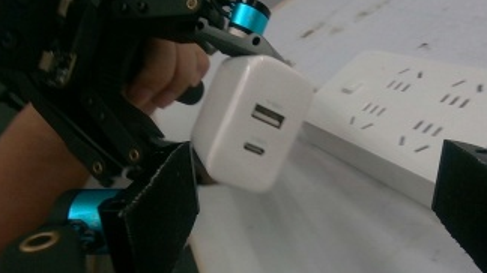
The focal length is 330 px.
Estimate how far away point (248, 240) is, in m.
0.234
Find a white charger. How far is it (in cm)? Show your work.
Pixel: (260, 93)
Endpoints: (219, 182), (276, 61)
Apparent size = √((276 - 219)² + (182 - 61)²) = 134 px
Actual size ≈ 4.7 cm
Distance from the camera = focal length × actual size / apparent size = 330 × 4.7 / 134 = 11.6 cm
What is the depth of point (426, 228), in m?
0.182
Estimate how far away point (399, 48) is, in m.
0.303
